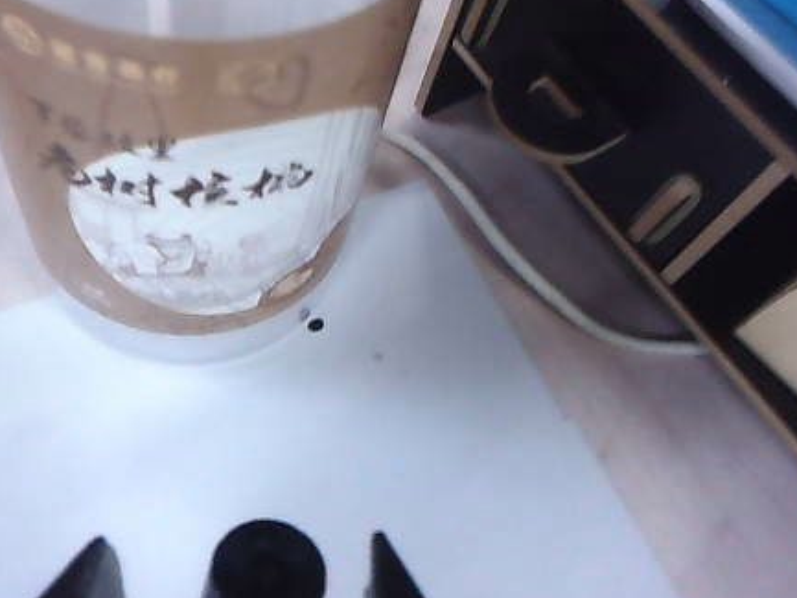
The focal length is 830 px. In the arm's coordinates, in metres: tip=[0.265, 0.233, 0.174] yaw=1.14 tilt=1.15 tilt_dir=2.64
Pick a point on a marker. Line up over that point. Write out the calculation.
Marker: at (258, 591)
Spot straight below the gripper: (242, 566)
Gap right in the image ≈ 0.002 m
Gap up in the image ≈ -0.002 m
Image right, in the arm's axes = (cos(yaw), sin(yaw)) = (cos(1.14), sin(1.14)) = (0.418, 0.909)
Image up, in the arm's axes = (-sin(yaw), cos(yaw)) = (-0.909, 0.418)
Move = gap right · image right + gap up · image up = 0.002 · (0.418, 0.909) + (-0.002) · (-0.909, 0.418) = (0.003, 0.001) m
New position = tip + move = (0.265, 0.233) + (0.003, 0.001) = (0.268, 0.234) m
Length of the move = √(0.003² + 0.001²) = 0.003 m
Lined up before moving (within 0.02 m)? 0.003 < 0.02, so yes
